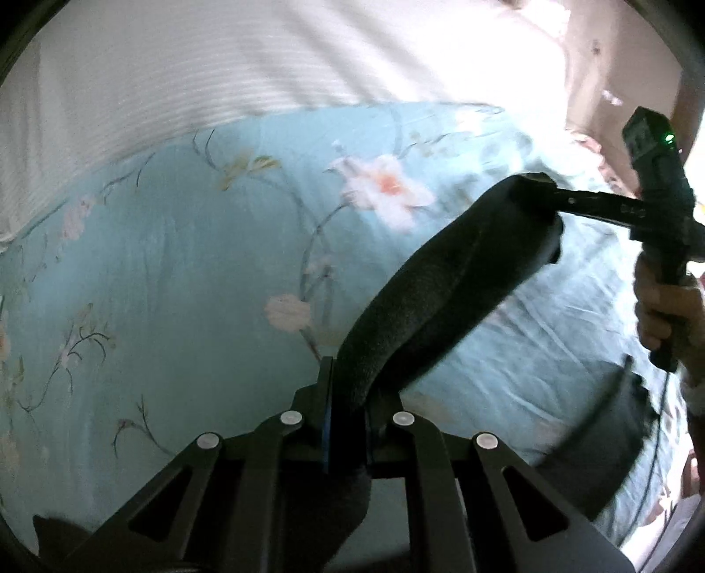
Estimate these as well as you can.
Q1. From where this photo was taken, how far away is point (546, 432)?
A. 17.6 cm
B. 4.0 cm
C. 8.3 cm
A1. A.

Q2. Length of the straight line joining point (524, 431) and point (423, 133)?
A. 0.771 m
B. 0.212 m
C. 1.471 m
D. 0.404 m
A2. D.

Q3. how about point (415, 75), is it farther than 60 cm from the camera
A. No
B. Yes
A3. A.

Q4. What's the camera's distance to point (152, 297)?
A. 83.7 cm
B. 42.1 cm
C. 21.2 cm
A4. C.

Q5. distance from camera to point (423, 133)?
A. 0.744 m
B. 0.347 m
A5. B.

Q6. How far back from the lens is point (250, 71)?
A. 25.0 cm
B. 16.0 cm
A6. A.

